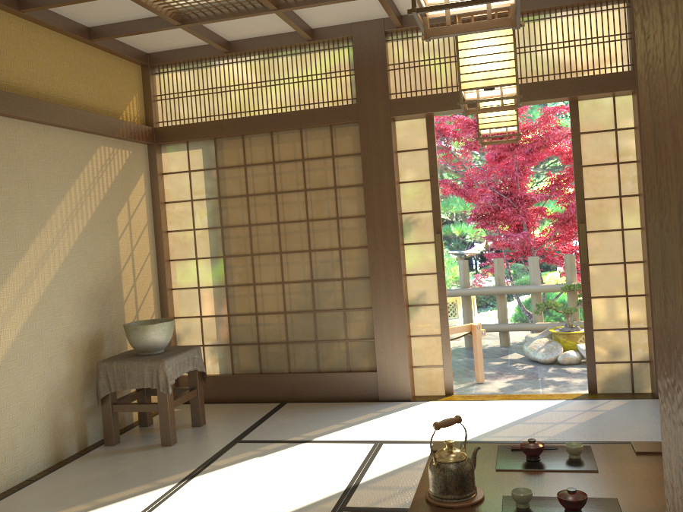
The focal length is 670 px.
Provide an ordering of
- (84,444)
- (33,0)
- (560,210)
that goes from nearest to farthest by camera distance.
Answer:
(33,0), (84,444), (560,210)

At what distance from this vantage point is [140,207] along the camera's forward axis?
220 inches

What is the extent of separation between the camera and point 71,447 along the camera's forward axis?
4.61 meters

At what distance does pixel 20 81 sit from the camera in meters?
4.32

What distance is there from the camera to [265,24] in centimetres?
516

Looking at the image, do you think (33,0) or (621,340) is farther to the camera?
(621,340)

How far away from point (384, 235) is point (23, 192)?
8.37 feet

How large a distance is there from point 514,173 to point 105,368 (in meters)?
5.15

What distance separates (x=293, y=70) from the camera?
5491mm

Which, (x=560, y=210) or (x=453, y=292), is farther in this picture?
(x=560, y=210)

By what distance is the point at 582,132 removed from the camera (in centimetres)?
505

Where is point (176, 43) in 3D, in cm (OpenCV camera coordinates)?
(-135, -173, 550)

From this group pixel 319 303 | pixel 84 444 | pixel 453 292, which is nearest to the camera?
pixel 84 444

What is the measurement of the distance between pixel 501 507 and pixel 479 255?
29.9 feet

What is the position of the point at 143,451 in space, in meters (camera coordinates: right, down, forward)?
(-1.32, 1.30, 4.53)

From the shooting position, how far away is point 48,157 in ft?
14.9

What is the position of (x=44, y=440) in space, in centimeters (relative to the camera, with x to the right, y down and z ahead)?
(-190, 118, 436)

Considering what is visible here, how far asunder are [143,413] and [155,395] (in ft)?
0.55

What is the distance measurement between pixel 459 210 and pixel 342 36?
21.1ft

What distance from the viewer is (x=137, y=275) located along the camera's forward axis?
18.1 ft

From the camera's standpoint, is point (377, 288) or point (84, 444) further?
point (377, 288)

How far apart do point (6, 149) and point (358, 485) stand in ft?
9.55

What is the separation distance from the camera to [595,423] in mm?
4359
